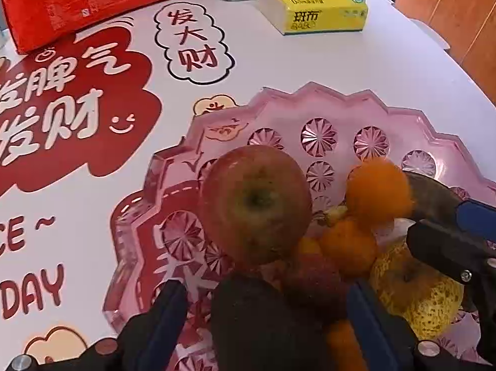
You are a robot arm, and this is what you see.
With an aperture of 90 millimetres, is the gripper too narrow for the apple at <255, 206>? no
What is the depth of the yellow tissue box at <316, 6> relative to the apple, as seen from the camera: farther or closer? farther
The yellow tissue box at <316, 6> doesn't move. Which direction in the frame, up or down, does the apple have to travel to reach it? up
